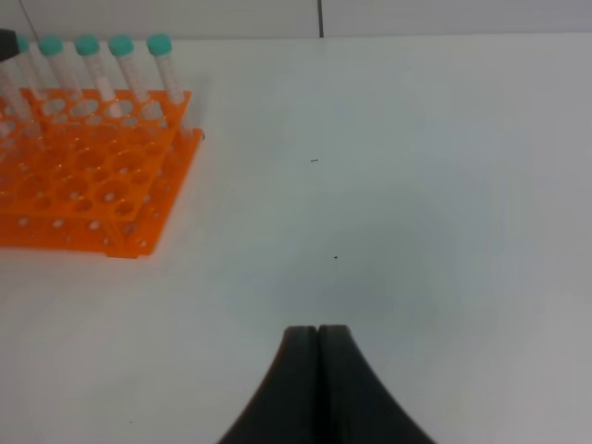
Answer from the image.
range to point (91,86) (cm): 67.5
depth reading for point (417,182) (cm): 52.7
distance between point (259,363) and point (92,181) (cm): 20.8
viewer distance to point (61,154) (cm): 51.7
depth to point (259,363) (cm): 41.8
